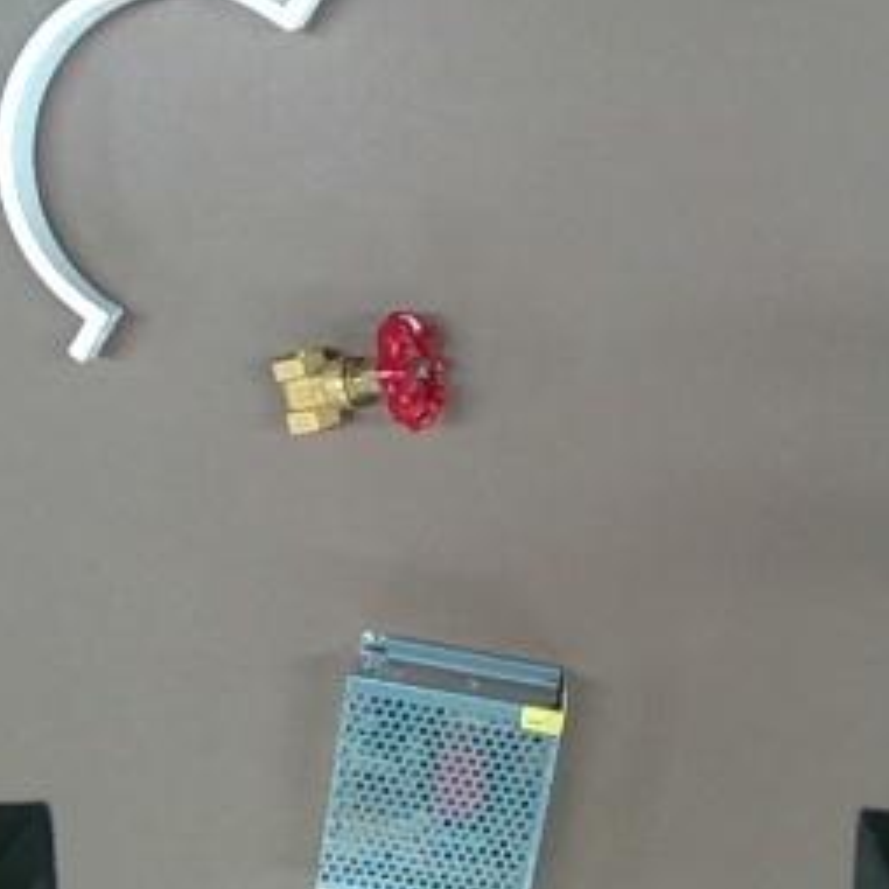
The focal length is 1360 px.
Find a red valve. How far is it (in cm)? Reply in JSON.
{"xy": [407, 355], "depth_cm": 57.7}
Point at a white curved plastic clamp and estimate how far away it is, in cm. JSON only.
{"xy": [50, 43], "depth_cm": 58.0}
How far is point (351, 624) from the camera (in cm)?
64.2
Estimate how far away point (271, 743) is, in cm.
65.4
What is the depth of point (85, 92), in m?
0.600
